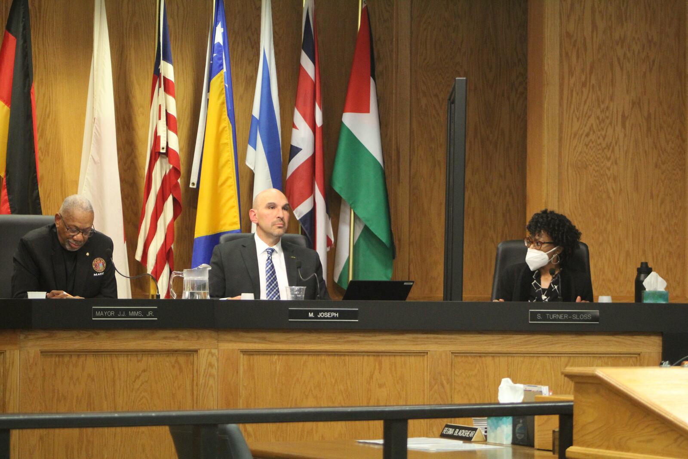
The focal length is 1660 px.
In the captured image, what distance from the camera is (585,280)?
820 centimetres

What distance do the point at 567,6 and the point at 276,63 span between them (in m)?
1.96

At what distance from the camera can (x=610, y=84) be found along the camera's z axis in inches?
411

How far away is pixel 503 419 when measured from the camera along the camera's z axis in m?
4.34

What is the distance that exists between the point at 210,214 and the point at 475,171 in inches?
80.4

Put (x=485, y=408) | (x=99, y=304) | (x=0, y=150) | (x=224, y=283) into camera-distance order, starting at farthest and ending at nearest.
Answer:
(x=0, y=150)
(x=224, y=283)
(x=99, y=304)
(x=485, y=408)

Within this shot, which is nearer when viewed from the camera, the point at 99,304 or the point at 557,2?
the point at 99,304

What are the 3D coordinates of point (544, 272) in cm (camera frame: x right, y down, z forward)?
(100, 21, 829)

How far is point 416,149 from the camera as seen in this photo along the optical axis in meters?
11.2

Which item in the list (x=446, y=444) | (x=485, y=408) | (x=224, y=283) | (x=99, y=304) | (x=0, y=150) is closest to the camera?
(x=485, y=408)

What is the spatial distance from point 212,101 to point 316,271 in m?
2.23

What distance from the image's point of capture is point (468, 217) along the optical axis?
37.0 feet

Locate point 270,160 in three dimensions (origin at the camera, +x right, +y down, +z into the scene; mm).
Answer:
(-462, -434, 10394)

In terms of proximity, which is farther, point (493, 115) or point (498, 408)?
point (493, 115)

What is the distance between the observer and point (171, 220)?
10.1 meters

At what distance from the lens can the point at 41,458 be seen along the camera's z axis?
5620 mm

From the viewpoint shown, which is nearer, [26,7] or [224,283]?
[224,283]

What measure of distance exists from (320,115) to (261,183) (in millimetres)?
665

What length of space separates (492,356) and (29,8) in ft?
15.6

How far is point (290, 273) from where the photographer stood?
27.1 ft

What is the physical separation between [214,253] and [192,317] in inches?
80.0

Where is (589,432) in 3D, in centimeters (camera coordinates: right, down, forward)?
(43, 36, 292)

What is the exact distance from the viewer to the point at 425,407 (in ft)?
8.48
